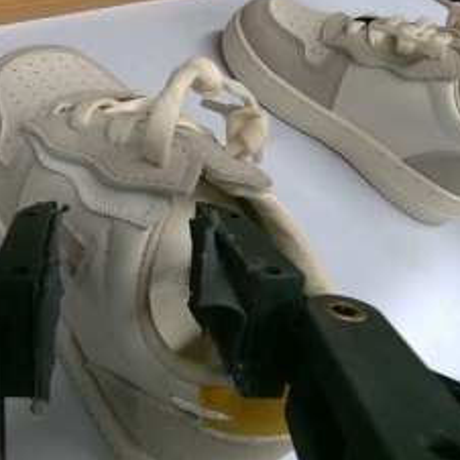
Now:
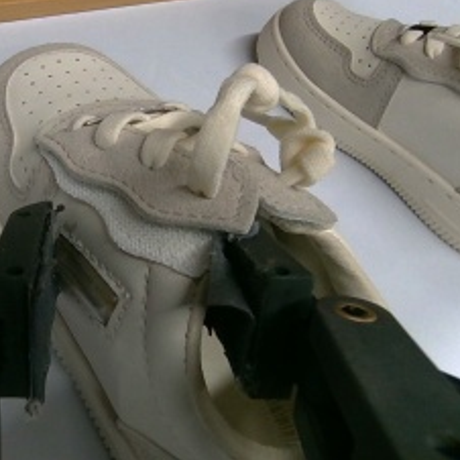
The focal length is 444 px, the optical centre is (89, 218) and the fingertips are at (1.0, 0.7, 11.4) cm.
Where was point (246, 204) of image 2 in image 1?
[191, 171]
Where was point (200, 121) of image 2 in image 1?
[153, 103]
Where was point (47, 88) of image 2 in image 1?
[33, 82]
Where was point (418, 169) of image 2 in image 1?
[370, 145]
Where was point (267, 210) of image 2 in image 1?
[212, 174]
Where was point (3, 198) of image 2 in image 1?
out of view
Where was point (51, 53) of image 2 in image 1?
[37, 53]
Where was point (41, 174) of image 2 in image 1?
[25, 152]
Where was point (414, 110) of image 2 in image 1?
[362, 92]
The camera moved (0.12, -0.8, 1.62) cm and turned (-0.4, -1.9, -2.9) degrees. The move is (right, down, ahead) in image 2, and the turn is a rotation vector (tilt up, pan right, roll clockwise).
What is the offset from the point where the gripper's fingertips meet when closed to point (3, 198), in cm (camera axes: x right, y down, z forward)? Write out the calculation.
Same point in image 1: out of view, so can't triangulate
Depth ≈ 10.8 cm
Right of the camera = (x − centre x) × depth / focal length = (3 − 89) × 10.8 / 444 = -2.1 cm
Down from the camera = (y − centre y) × depth / focal length = (198 − 218) × 10.8 / 444 = -0.5 cm
Offset = (right, down, depth) − fingertips = (-2.1, -0.5, 10.8) − (1.0, 0.7, 11.4) = (-3.1, -1.2, -0.6) cm
Is that point where the fingertips would close? maybe
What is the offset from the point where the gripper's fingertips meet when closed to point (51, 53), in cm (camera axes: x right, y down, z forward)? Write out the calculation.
Same point in image 1: (37, 53)
Lens distortion: small
With the camera's turn undone = (37, 53) rotated by (0.4, 1.9, 2.9) degrees = (60, 48)
Parallax in x = 60 − 51 = 9 px, too small to triangulate
Depth ≈ 14.1 cm
Right of the camera = (x − centre x) × depth / focal length = (51 − 89) × 14.1 / 444 = -1.2 cm
Down from the camera = (y − centre y) × depth / focal length = (53 − 218) × 14.1 / 444 = -5.2 cm
Offset = (right, down, depth) − fingertips = (-1.2, -5.2, 14.1) − (1.0, 0.7, 11.4) = (-2.2, -5.9, 2.7) cm
Is that point where the fingertips would close? no
